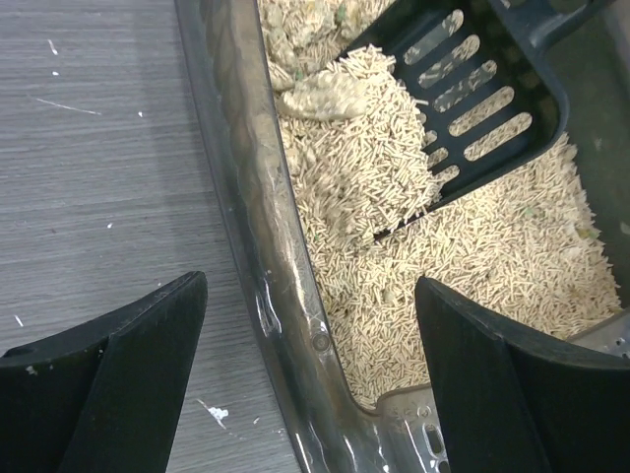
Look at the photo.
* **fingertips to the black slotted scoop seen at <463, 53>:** 142 mm
